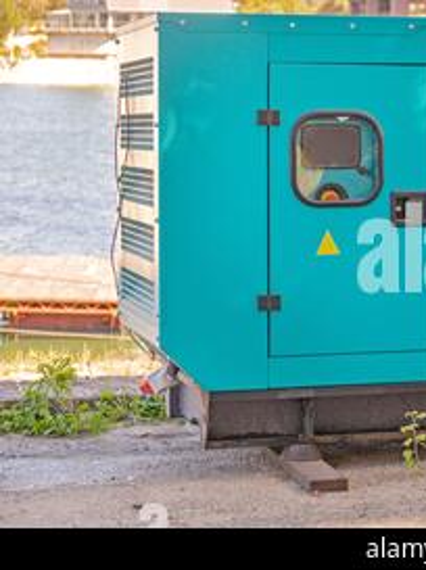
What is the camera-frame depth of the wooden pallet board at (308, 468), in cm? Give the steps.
Edges: (288, 445), (334, 491)
Physical size across the view ≈ 29.5 cm
Size in pixels = sqrt((334 - 288)^2 + (491 - 445)^2) = 65 px
Focal length ≈ 1770 px
Distance = focal length * physical size / size in pixels = 1770 * 29.5 / 65 = 803.3 cm
